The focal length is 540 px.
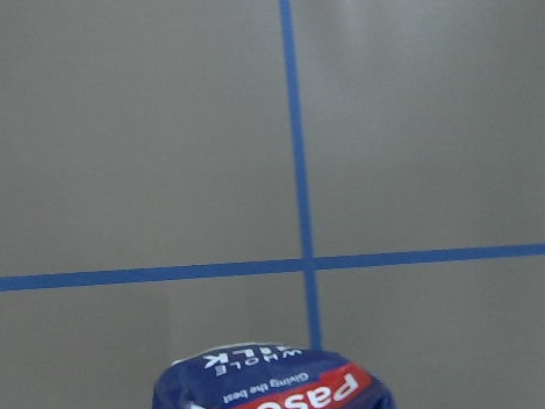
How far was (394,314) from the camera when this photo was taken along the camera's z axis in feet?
1.436

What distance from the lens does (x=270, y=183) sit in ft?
1.414

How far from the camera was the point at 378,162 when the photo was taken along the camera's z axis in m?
0.462

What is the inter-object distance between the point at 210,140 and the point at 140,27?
0.107 metres

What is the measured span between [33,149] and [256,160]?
16.8cm

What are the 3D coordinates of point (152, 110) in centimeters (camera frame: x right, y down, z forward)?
(-9.3, -7.3, 41.7)

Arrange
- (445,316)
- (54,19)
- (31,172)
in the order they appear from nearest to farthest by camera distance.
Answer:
(31,172), (54,19), (445,316)

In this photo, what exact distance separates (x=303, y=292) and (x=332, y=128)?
0.456 feet

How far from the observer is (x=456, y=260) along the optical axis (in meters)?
0.463

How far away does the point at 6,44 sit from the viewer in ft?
1.302

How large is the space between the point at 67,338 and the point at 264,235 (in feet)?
0.532

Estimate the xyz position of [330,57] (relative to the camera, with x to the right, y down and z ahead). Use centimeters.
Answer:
(4.9, -12.6, 47.1)

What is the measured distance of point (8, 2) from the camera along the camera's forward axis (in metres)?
0.404

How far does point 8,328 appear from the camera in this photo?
356 millimetres

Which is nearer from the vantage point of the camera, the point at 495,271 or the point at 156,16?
the point at 156,16

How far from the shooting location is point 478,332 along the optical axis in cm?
45.6

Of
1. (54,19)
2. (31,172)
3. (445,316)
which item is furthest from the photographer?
(445,316)

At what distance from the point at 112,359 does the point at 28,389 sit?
58mm

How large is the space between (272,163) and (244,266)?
87 mm

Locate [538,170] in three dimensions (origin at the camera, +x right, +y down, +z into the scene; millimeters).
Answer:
(241, -31, 509)

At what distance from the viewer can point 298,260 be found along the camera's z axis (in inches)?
16.67

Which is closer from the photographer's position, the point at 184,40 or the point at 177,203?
the point at 177,203

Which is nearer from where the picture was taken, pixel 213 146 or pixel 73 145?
pixel 73 145
